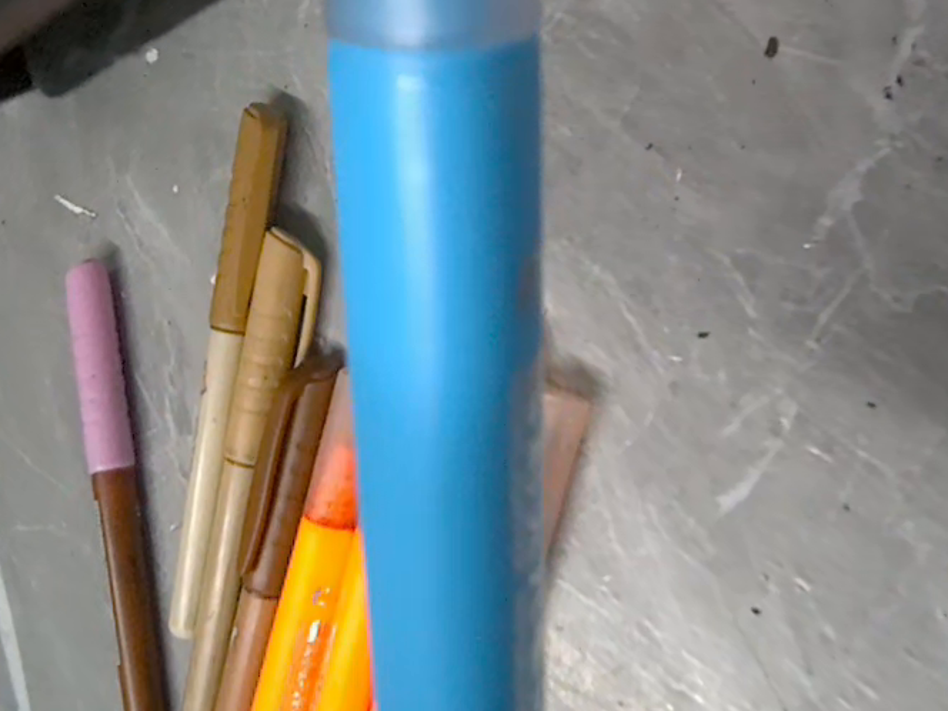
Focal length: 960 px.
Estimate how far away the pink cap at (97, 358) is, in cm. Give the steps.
True size ≈ 5.7 cm
Edge pixels: (84, 262), (112, 470)
Size in the image = √((112 - 84)² + (470 - 262)²) = 210 px
Distance = focal length × true size / size in the image = 960 × 5.7 / 210 = 26.1 cm
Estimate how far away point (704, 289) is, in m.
0.21
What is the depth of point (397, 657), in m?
0.08
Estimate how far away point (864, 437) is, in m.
0.20
